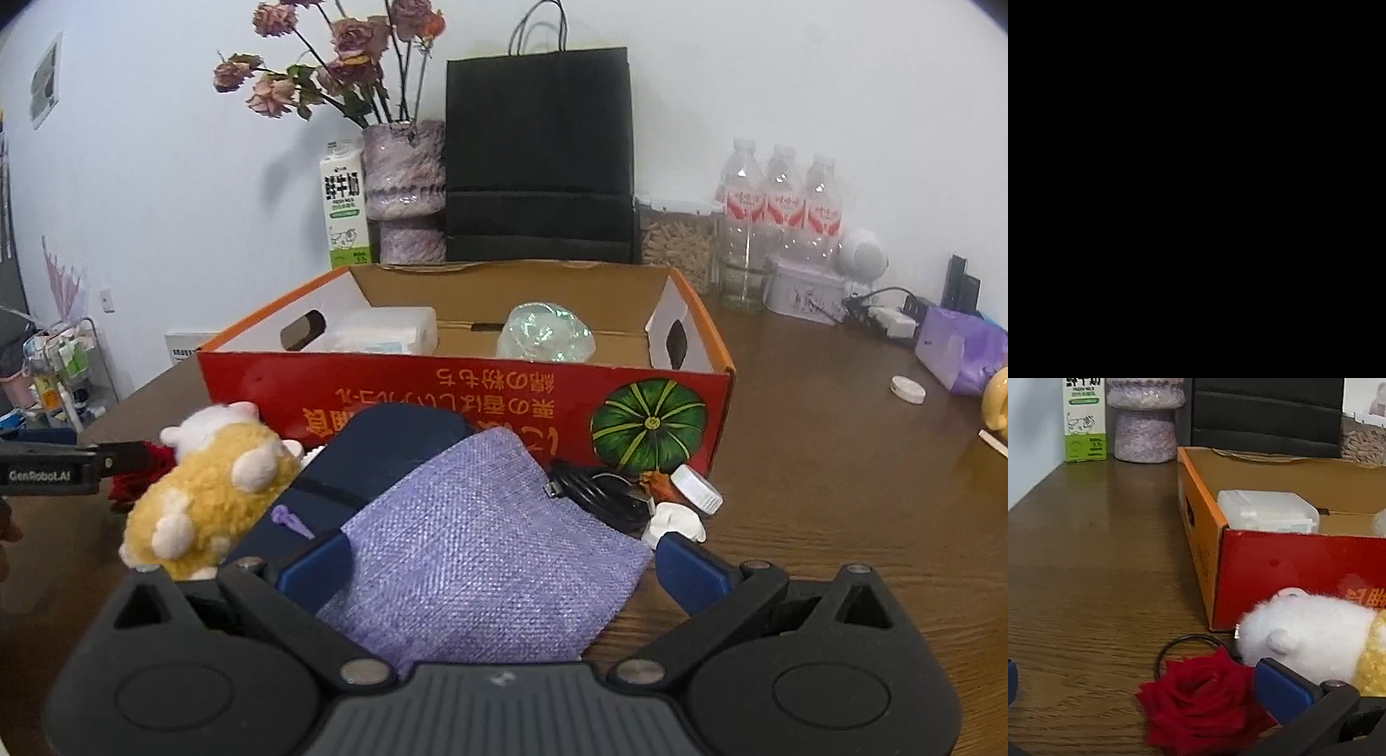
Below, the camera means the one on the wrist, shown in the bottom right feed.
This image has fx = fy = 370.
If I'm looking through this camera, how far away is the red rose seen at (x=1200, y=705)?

14.7 cm.

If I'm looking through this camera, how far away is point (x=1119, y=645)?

22.3 cm.

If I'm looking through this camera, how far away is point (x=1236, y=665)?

16.0 cm.

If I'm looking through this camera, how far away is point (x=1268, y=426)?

58.9 cm.

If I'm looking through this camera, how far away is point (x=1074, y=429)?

58.8 cm.

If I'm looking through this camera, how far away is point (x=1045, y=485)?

48.9 cm.

